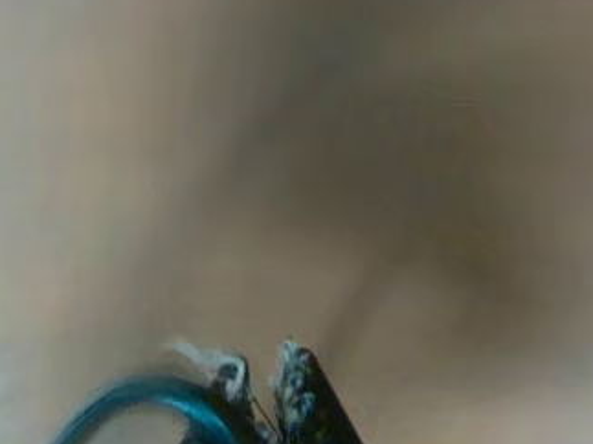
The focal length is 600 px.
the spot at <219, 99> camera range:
6.7 in
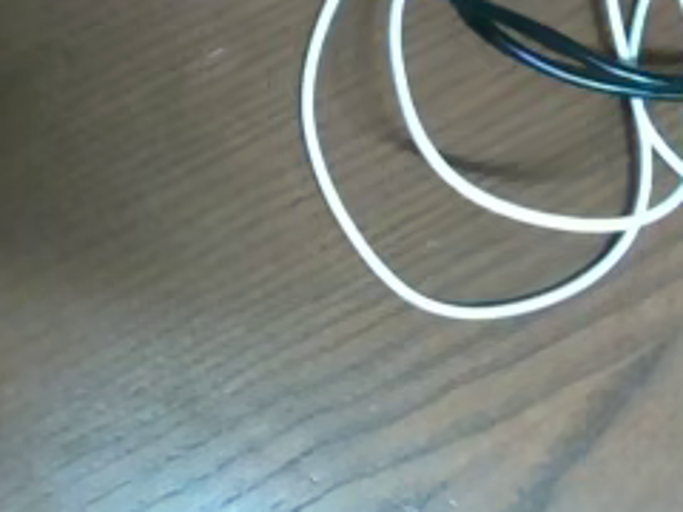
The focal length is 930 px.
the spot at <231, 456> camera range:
9.2 in
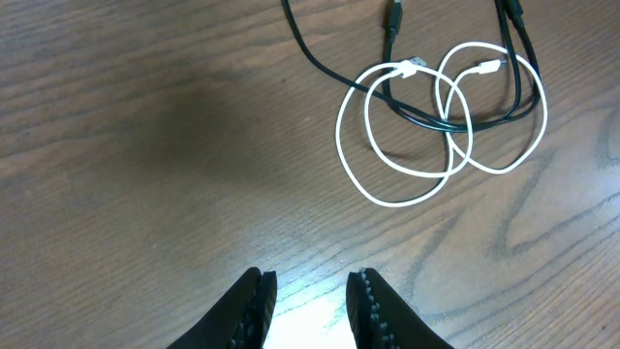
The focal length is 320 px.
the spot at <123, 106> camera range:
9.0 in
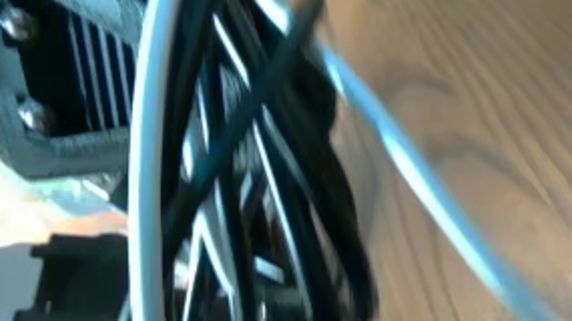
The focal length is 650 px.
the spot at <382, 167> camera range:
16.1 in
